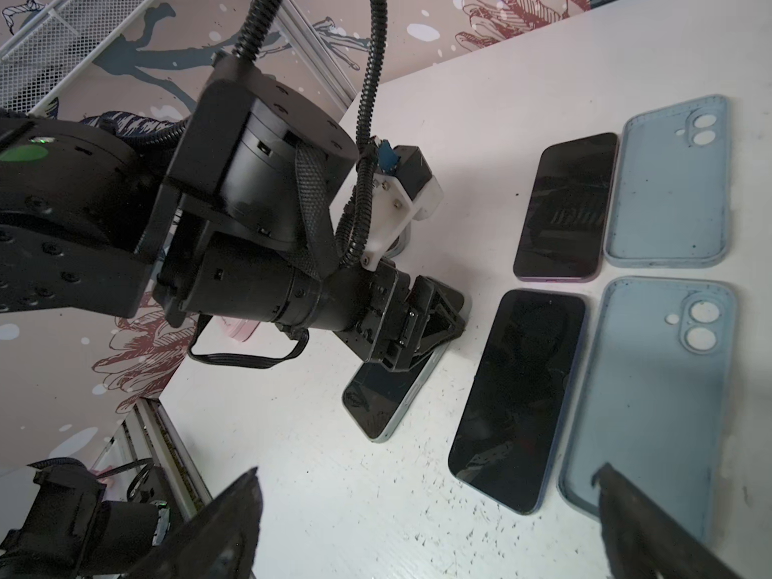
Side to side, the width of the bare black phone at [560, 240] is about 7.1 cm.
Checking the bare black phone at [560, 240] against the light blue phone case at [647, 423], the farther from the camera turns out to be the bare black phone.
